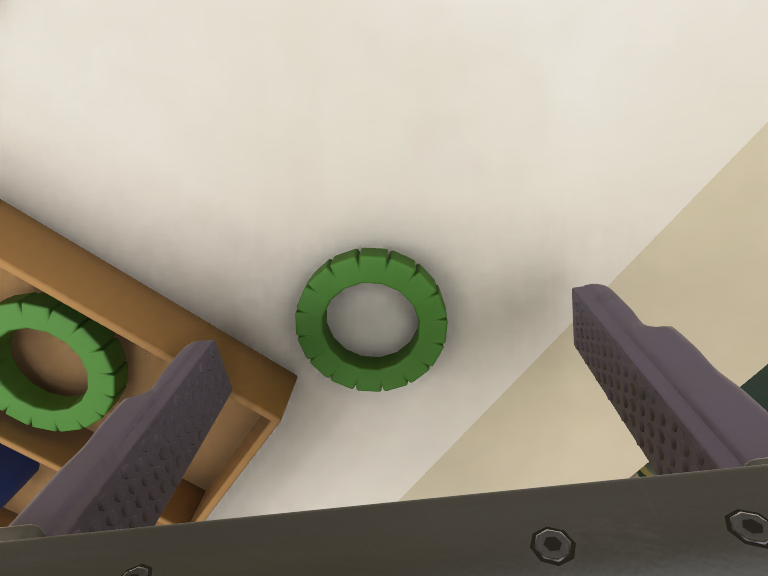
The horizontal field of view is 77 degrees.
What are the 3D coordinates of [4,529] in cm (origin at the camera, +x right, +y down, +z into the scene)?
(-6.7, 4.3, 8.5)

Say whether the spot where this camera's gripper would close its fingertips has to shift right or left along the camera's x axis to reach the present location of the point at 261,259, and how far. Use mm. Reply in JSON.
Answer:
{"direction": "left", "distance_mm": 46}

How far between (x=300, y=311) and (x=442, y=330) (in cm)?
5.1

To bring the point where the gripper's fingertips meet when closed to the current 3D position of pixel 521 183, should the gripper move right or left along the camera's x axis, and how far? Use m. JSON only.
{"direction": "right", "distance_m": 0.043}

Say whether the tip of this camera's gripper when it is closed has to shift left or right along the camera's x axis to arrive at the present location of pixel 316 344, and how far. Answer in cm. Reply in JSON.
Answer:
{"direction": "left", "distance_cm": 2.7}

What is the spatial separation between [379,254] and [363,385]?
5.1 centimetres

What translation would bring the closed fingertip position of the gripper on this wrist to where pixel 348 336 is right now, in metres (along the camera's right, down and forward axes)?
(-0.016, 0.002, 0.032)

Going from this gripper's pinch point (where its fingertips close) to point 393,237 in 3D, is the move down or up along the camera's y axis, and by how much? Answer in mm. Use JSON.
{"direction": "up", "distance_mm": 35}

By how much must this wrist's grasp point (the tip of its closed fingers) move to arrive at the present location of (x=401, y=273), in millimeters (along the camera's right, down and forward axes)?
(4, -22, 10)

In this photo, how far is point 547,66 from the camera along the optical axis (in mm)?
145

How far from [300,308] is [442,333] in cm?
5.1

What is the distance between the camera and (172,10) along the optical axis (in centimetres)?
14.4

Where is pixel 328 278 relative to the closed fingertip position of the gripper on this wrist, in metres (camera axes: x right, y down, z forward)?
(-0.021, -0.020, 0.012)

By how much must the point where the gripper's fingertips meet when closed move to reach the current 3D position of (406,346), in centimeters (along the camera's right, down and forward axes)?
(0.6, 0.5, 3.0)

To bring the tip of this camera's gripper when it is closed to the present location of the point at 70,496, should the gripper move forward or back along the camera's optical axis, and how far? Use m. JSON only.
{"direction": "back", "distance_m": 0.057}

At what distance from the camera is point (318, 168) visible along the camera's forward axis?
160 mm

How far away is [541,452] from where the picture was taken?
7.90 inches

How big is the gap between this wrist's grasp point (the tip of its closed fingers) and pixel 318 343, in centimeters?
3.4

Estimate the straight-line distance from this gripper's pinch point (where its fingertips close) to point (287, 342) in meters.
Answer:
0.05

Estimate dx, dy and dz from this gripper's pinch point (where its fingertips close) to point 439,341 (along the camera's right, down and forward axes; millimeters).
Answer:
(17, 2, 20)
